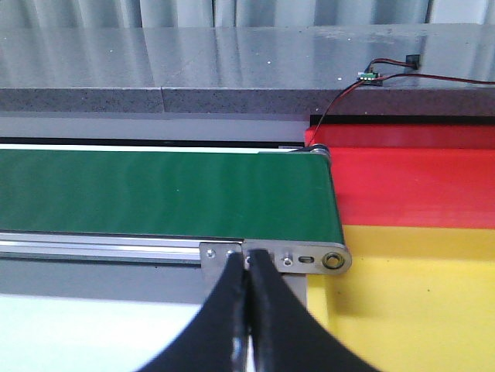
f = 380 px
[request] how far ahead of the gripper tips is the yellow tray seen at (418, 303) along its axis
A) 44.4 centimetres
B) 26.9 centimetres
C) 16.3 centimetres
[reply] C)
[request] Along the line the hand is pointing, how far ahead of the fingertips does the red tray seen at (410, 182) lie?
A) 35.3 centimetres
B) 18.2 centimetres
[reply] A)
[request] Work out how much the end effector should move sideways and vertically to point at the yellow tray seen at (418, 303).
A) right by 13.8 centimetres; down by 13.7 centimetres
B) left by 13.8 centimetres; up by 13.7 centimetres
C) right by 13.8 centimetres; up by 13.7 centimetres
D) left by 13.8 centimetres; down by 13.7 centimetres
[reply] A)
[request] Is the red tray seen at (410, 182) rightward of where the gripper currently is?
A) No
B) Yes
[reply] B)
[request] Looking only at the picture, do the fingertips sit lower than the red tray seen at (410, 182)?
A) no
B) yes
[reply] B)
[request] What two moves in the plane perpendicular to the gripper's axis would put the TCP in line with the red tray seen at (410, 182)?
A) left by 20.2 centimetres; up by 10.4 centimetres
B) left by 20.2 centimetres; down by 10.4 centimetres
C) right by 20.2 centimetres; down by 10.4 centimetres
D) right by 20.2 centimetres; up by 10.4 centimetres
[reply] C)
